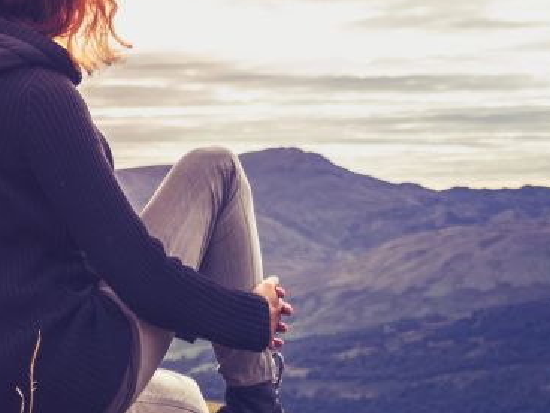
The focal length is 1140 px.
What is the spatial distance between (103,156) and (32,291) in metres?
0.67

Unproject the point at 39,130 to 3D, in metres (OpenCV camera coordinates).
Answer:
(-0.94, -0.30, 4.54)

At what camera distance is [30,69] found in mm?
4627

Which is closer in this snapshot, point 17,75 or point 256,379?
point 17,75

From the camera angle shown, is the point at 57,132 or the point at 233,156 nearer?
the point at 57,132

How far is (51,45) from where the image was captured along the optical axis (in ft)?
15.4

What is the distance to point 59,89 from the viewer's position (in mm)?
4597

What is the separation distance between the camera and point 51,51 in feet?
15.3

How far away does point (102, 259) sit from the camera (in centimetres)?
464

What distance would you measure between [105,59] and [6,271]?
103cm

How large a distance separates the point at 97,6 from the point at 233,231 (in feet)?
4.27

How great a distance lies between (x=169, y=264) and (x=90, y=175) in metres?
0.52

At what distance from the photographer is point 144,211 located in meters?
5.30

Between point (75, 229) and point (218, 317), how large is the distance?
0.74 metres

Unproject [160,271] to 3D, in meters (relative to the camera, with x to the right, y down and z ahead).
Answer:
(-0.48, 0.27, 4.72)

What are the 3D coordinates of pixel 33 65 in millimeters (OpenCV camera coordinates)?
(-991, -580, 4651)

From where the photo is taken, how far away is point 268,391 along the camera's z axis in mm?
5675

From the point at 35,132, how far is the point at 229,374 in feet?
5.64

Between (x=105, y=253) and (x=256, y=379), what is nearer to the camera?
(x=105, y=253)

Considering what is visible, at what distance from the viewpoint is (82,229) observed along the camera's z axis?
459cm

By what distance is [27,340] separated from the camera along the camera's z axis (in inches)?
189
